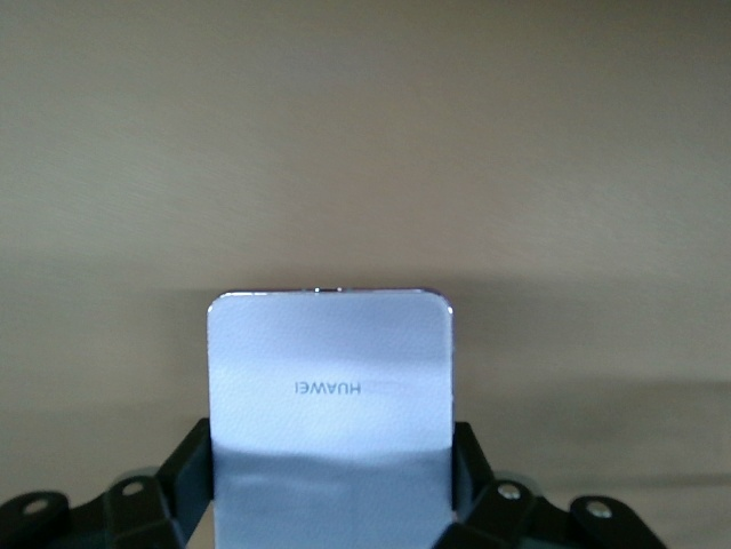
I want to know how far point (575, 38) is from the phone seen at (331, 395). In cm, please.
Best guess: 18.2 centimeters.

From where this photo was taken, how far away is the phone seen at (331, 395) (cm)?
Maybe 13.4 centimeters.

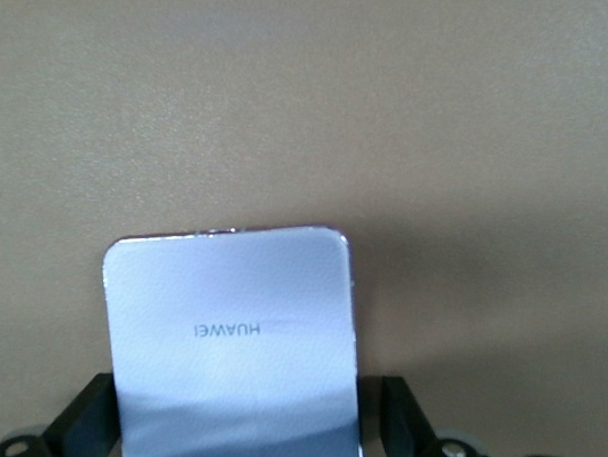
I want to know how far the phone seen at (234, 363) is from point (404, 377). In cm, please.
Best guess: 6.0 centimeters.

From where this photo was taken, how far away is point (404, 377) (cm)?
Maybe 15.3 centimeters.

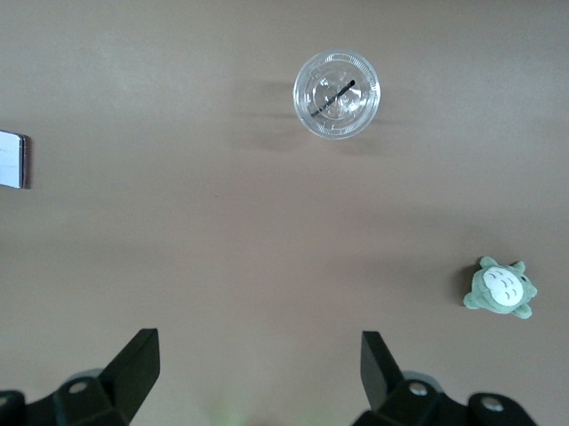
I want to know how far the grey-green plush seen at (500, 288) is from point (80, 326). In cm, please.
Best guess: 71.6 centimeters.

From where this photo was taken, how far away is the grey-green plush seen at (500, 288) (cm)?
Maybe 52.3 centimeters.

